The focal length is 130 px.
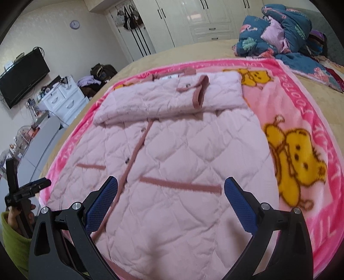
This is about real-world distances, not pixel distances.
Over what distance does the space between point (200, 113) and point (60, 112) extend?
1620 mm

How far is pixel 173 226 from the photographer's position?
153mm

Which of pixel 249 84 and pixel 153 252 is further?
pixel 249 84

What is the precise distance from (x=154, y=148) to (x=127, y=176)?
8.1 centimetres

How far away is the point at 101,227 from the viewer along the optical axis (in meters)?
0.177

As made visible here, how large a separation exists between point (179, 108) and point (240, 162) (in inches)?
7.10

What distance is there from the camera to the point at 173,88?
0.356 m

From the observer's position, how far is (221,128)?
0.250 m

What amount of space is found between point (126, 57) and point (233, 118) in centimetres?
366.5

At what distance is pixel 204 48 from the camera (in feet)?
3.138

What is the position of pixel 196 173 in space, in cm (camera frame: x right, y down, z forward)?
(4.1, 5.2, 20.5)

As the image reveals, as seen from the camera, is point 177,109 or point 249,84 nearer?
point 177,109

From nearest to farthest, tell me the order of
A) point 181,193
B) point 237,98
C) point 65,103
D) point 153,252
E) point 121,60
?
point 153,252 < point 181,193 < point 237,98 < point 65,103 < point 121,60

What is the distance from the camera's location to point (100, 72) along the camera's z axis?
72.06 inches

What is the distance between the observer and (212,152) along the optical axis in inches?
8.69

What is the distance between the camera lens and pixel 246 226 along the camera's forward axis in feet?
0.199

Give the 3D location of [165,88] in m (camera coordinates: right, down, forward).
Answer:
(-0.016, -0.153, 0.361)
